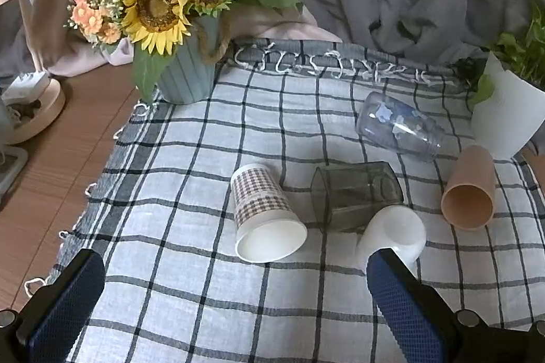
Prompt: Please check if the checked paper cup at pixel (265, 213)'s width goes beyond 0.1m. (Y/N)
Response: N

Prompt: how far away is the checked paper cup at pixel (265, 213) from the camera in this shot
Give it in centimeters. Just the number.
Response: 30.0

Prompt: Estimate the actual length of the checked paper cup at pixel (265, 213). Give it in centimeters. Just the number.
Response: 10.7

